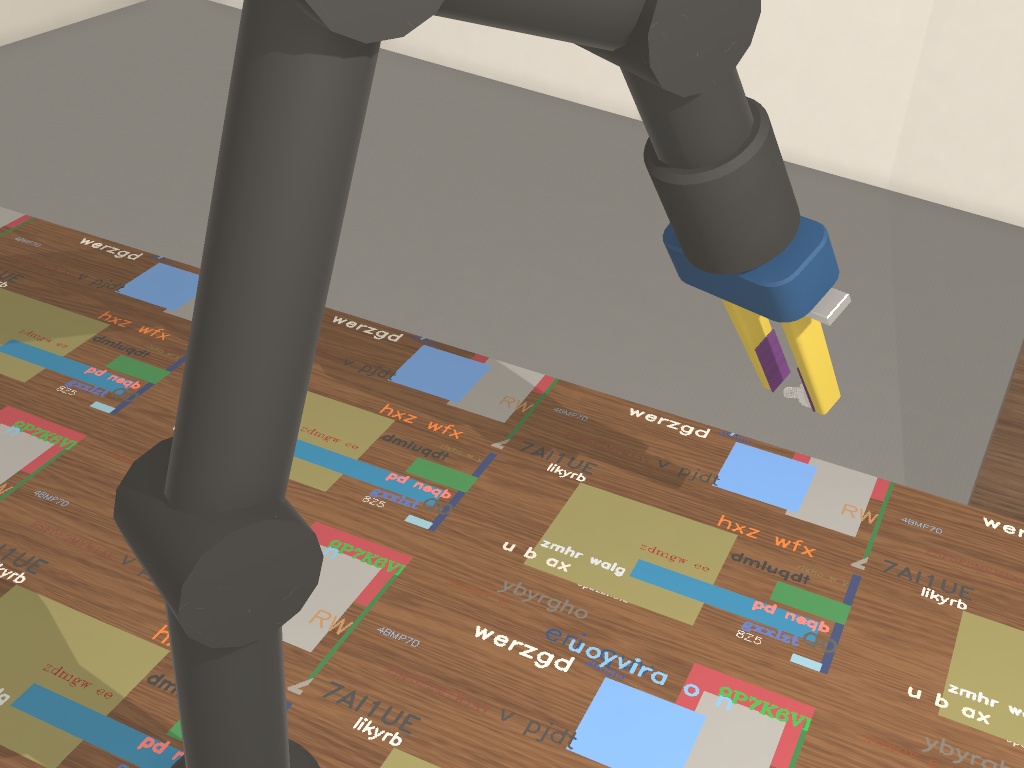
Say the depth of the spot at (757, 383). 252.3cm from the camera.
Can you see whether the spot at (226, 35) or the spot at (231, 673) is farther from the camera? That's the spot at (226, 35).
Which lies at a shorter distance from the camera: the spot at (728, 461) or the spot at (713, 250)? It looks like the spot at (713, 250) is nearer.
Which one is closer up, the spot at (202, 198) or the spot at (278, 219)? The spot at (278, 219) is closer to the camera.
